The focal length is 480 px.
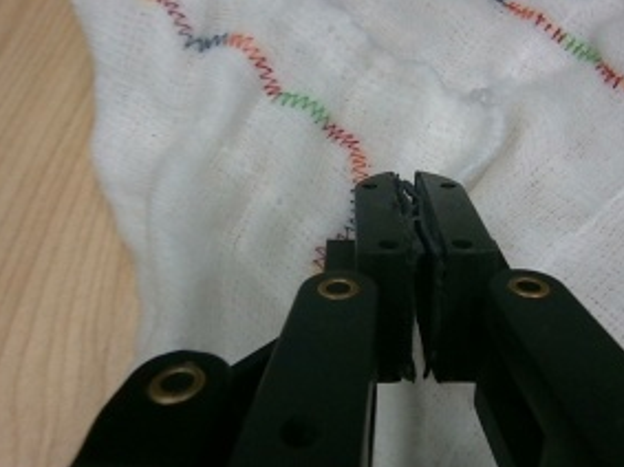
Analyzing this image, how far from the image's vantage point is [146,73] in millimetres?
141

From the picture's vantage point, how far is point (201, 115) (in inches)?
5.31

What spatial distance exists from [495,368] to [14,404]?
0.359 ft

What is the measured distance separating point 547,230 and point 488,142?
27 mm

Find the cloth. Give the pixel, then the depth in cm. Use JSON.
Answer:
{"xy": [587, 161], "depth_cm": 12.1}

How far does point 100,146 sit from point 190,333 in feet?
0.212

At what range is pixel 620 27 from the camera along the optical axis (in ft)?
0.438

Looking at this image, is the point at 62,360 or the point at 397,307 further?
the point at 62,360

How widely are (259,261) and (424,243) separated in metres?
0.041

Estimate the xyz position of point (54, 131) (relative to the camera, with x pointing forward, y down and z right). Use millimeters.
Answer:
(148, -30, -74)

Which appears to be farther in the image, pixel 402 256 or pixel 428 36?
pixel 428 36

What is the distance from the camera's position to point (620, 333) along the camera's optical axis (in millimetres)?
104

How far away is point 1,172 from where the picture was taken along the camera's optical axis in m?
0.145

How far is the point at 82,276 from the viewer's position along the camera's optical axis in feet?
0.424

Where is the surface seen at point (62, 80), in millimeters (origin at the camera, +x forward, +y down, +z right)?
(155, -47, -75)

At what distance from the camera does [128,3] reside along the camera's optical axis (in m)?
0.143

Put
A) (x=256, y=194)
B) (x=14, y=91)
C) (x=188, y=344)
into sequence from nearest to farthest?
1. (x=188, y=344)
2. (x=256, y=194)
3. (x=14, y=91)

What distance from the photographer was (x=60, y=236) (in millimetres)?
135
